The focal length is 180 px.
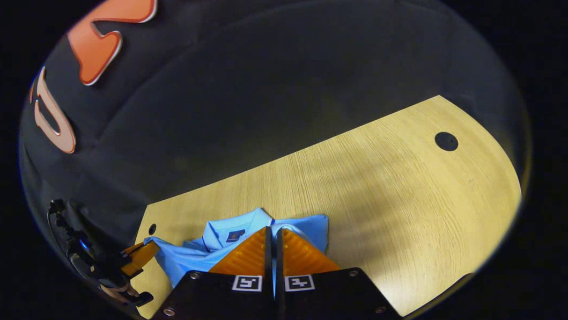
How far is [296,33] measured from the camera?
0.162 metres

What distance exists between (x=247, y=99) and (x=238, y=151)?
5.41 inches

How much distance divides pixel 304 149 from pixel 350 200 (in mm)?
169

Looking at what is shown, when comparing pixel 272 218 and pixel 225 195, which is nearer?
pixel 272 218

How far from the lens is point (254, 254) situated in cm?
9.6

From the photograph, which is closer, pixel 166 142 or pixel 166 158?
pixel 166 142

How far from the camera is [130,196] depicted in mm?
424

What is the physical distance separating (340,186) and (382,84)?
22.2cm

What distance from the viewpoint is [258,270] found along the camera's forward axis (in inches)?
3.07

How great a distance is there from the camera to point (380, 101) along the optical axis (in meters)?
0.283

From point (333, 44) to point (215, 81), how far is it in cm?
17.9

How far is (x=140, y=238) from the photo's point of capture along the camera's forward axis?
394mm

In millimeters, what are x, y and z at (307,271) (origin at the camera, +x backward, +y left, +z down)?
(-78, -15, 72)

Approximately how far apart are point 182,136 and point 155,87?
0.121 metres

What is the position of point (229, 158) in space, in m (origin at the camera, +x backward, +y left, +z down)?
(-0.358, 0.116, -0.004)

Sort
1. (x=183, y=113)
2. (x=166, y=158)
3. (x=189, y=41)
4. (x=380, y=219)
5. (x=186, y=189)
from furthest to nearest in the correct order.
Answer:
(x=186, y=189) > (x=166, y=158) > (x=183, y=113) > (x=380, y=219) > (x=189, y=41)

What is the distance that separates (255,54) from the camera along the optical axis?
0.182 meters

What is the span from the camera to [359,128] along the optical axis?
1.132ft

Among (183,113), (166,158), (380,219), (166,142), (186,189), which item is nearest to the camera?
(380,219)

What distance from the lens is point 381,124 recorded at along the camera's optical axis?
32.4 centimetres

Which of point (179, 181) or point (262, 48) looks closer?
point (262, 48)

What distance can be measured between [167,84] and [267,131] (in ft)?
0.654

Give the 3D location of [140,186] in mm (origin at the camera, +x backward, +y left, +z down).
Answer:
(-391, 442, 99)
